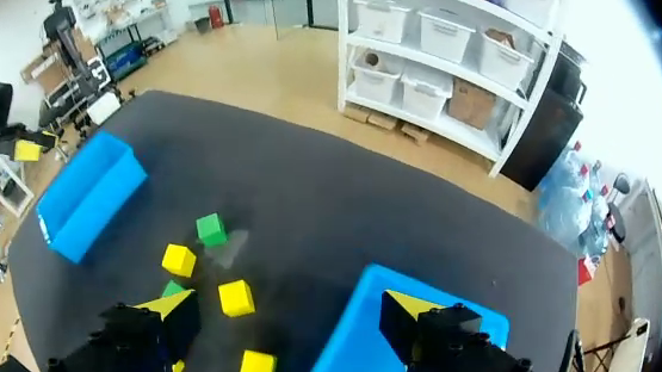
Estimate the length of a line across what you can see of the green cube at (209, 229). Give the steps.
True span ≈ 4.2 cm
Edges: (205, 215), (216, 246)
Apparent span = sqrt((216 - 205)^2 + (246 - 215)^2) = 33 px
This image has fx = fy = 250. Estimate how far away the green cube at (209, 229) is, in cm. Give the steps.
Depth = focal length * true span / apparent span = 250 * 4.2 / 33 = 31.8 cm
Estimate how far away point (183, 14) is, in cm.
326.4
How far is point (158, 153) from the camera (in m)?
0.439
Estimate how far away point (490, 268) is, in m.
0.261
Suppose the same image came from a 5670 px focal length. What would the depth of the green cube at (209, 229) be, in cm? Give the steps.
Depth = focal length * true span / apparent span = 5670 * 4.2 / 33 = 721.6 cm
